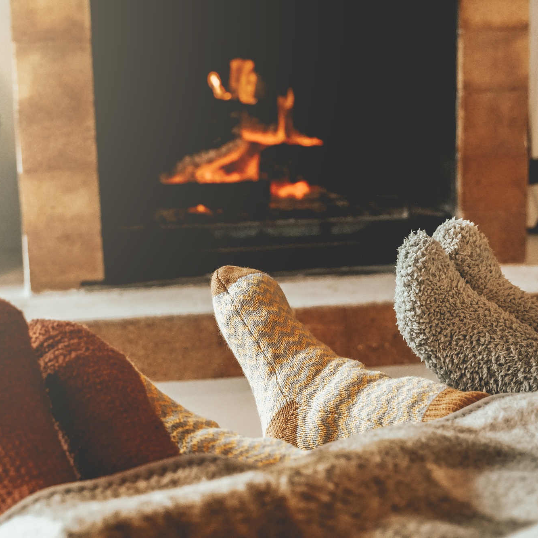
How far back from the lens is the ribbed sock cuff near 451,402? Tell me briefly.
87.8 centimeters.
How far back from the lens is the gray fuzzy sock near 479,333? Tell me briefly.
96.0 centimeters.
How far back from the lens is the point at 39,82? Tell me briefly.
152.2 centimeters.
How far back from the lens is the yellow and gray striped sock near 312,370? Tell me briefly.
107.1 centimeters.
